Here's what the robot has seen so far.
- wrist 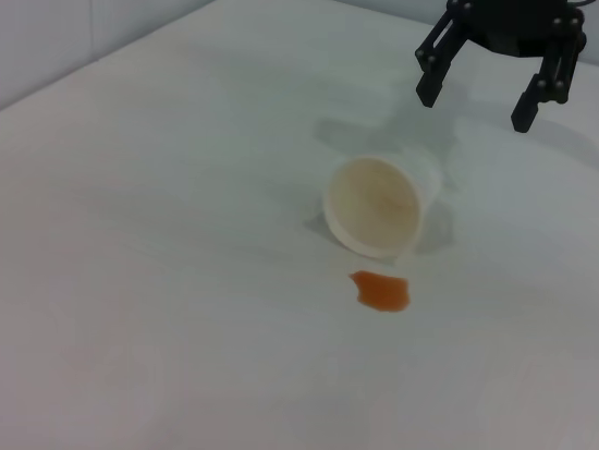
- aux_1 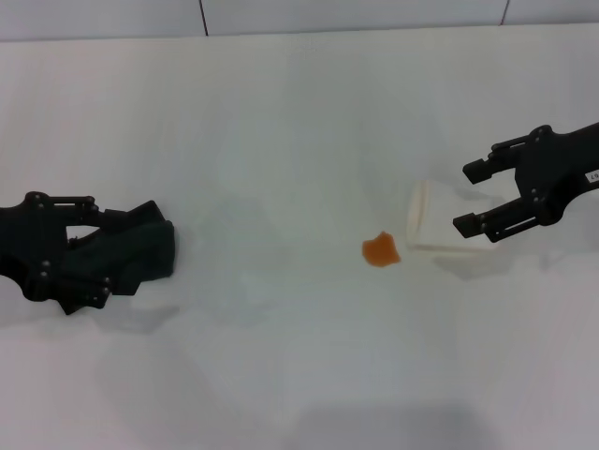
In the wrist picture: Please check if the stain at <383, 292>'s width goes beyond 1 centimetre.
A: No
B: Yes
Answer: B
